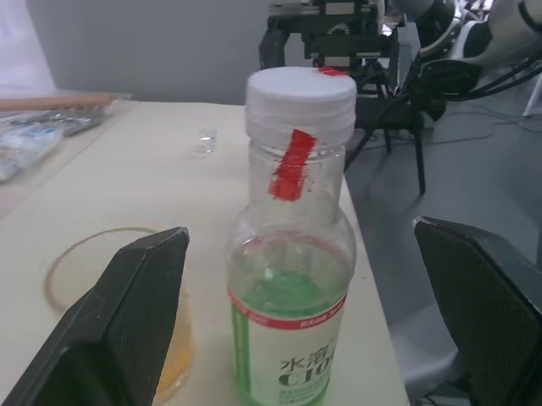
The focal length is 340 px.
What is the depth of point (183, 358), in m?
0.21
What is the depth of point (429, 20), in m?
0.33
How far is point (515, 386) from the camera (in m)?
0.06
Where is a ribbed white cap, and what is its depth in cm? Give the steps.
Pixel: (292, 97)
Endpoints: (246, 107), (354, 107)
Apparent size = 354 − 246 = 108 px
True size ≈ 3.6 cm
Depth = focal length × true size / apparent size = 340 × 3.6 / 108 = 11.3 cm
